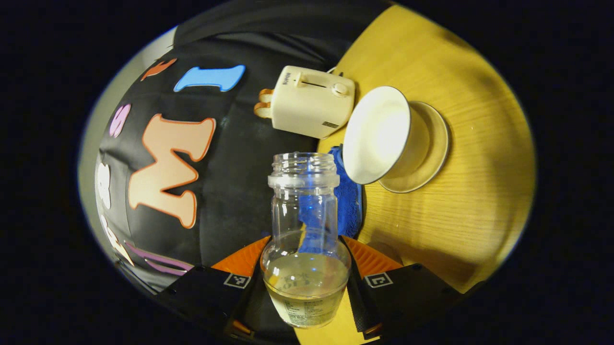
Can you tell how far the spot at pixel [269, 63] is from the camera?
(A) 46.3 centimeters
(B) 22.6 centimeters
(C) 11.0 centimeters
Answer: A
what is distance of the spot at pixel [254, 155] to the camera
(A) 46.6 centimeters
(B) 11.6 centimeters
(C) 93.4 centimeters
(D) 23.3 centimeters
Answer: A
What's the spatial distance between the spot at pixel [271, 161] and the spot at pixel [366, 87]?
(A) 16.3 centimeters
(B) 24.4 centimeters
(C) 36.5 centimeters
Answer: C
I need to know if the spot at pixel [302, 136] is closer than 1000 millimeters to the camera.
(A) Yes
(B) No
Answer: A
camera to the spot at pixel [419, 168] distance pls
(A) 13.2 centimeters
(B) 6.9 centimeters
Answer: A
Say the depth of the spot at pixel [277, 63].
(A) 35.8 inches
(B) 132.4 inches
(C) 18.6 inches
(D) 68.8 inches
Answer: C
